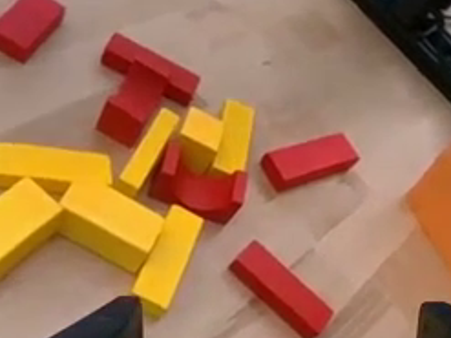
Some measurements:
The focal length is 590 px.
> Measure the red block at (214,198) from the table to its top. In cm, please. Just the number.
2.0
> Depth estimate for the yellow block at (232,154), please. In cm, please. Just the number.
44.1
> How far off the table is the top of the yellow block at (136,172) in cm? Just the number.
2.6
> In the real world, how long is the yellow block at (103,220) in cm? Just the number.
6.0
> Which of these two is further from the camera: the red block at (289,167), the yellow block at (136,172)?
red block
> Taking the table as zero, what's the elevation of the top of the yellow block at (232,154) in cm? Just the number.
1.7
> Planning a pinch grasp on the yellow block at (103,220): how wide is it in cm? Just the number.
3.9
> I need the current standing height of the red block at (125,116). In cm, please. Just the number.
2.1
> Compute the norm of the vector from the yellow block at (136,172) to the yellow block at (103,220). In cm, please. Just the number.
4.7
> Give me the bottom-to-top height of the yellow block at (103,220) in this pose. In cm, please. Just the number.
2.9
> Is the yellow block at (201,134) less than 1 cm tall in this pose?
no
